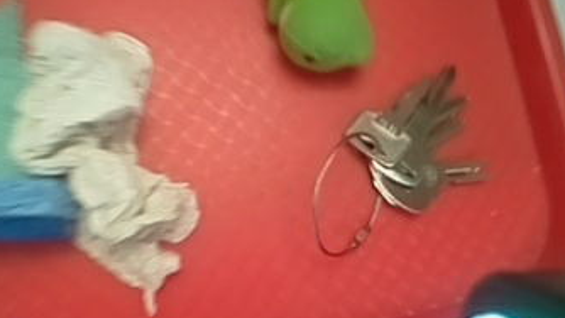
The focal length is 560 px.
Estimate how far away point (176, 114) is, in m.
0.230
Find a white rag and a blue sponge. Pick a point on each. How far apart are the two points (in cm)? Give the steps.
White rag: pixel (82, 102), depth ≈ 19.0 cm
Blue sponge: pixel (29, 208), depth ≈ 19.1 cm
Offset in the image plane ≈ 4.1 cm
Depth offset = 19.1 - 19.0 = 0.1 cm
Straight-line distance = √(offset in the image plane² + depth offset²) = √(4.1² + 0.1²) = 4.1 cm
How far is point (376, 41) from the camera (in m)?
0.245
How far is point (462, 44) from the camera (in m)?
0.249
